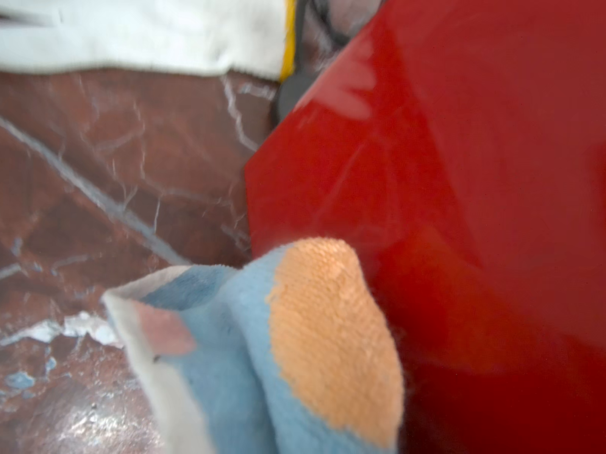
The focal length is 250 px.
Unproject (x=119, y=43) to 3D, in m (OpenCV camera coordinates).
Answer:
(-0.114, -0.106, 0.154)

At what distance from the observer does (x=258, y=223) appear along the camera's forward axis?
0.543ft

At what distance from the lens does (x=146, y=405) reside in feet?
0.490

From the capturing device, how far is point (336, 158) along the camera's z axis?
0.096m

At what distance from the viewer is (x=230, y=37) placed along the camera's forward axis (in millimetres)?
182

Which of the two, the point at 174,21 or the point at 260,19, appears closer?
the point at 174,21

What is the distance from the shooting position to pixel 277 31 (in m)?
0.195

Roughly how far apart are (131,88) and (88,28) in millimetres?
35

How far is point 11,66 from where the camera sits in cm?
13.4

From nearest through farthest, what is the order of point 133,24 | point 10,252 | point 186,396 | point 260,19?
point 186,396 → point 10,252 → point 133,24 → point 260,19

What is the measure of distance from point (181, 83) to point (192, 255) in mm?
111

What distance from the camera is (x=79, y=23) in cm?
14.7

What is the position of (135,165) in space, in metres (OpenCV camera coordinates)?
(-0.106, -0.036, 0.158)

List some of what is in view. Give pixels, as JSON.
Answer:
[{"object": "red glossy plastic coffee machine", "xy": [487, 196]}]

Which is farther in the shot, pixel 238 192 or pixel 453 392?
pixel 238 192

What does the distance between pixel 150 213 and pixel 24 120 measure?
0.078 m

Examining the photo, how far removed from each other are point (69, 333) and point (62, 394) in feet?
0.098

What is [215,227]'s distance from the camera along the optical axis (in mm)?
175
